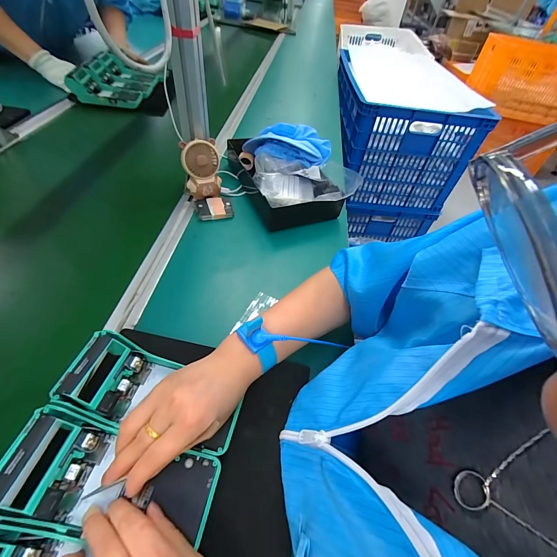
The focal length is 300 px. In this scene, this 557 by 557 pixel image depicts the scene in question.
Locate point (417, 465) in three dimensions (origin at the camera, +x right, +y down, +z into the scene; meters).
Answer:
(0.093, 0.124, 0.202)

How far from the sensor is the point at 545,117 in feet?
6.034

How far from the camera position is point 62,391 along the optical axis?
11.13 inches

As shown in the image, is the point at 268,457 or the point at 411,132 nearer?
the point at 268,457

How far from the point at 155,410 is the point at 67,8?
4.205ft

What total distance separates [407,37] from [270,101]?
4.217ft

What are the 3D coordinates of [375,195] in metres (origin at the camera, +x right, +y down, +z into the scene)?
(0.388, -0.335, 1.153)

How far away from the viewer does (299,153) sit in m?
0.591

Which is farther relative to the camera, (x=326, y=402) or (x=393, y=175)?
(x=393, y=175)

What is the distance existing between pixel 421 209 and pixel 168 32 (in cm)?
112.1

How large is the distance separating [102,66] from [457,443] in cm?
112.3

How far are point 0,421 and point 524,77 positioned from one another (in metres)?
2.868

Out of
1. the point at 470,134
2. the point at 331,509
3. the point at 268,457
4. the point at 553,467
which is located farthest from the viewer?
the point at 470,134

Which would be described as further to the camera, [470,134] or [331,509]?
[470,134]

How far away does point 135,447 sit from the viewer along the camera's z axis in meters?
0.269

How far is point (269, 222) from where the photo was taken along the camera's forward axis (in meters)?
0.566

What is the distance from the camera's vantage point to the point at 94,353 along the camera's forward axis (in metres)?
0.308

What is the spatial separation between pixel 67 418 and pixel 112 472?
6.3 centimetres

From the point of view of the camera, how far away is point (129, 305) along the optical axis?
0.430 m

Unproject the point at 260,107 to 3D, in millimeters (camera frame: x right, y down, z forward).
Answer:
(-69, -661, 1109)

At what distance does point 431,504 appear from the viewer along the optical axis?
0.590 ft

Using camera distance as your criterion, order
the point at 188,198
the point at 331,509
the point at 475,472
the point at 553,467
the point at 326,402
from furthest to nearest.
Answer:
the point at 188,198, the point at 326,402, the point at 331,509, the point at 475,472, the point at 553,467

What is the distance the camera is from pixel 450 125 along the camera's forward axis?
914 millimetres
